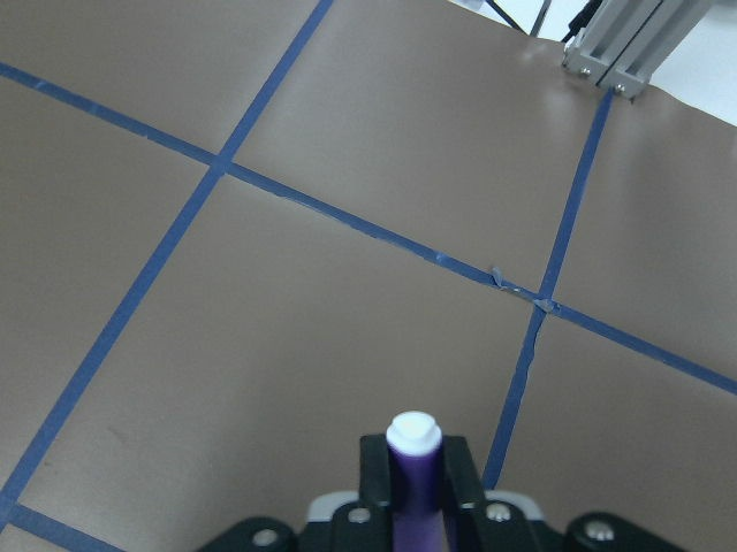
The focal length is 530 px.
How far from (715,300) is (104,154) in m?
0.451

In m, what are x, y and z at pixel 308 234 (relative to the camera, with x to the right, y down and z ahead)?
(-0.044, -0.030, 0.366)

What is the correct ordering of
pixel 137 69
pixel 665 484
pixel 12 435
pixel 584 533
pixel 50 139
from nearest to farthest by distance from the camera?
pixel 584 533, pixel 12 435, pixel 665 484, pixel 50 139, pixel 137 69

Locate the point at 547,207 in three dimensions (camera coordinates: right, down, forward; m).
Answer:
(0.133, -0.054, 0.404)

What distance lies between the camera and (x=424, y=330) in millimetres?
353

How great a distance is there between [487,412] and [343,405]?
0.301ft

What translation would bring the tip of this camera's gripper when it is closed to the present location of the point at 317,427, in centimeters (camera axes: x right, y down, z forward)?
(-4.5, 3.2, 16.0)

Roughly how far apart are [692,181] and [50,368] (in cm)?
48.4

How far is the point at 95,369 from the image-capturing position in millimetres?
312

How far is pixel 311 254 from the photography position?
36.0 cm

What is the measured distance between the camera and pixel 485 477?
1.063ft

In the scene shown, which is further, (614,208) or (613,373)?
(614,208)

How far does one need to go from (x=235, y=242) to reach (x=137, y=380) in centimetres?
10.5

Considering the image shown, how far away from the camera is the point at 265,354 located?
33.1cm

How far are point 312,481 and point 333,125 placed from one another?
0.250 metres

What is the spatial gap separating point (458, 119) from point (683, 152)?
0.637 ft

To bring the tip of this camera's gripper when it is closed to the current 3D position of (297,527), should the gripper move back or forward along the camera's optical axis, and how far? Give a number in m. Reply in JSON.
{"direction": "back", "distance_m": 0.055}

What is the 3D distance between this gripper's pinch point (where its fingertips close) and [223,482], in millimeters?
180

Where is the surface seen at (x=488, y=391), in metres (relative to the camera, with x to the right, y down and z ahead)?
(0.076, 0.073, 0.344)

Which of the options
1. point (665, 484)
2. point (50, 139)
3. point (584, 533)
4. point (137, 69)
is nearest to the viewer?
point (584, 533)

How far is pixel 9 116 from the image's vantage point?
36.4 centimetres

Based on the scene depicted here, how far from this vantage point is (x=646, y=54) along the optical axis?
1.367 feet

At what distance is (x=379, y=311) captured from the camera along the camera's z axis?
353 millimetres

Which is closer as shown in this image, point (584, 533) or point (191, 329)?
point (584, 533)

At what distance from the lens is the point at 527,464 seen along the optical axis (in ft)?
1.085

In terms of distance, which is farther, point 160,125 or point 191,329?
point 160,125

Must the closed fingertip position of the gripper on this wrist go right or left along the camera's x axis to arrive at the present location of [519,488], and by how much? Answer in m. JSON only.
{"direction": "right", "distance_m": 0.078}
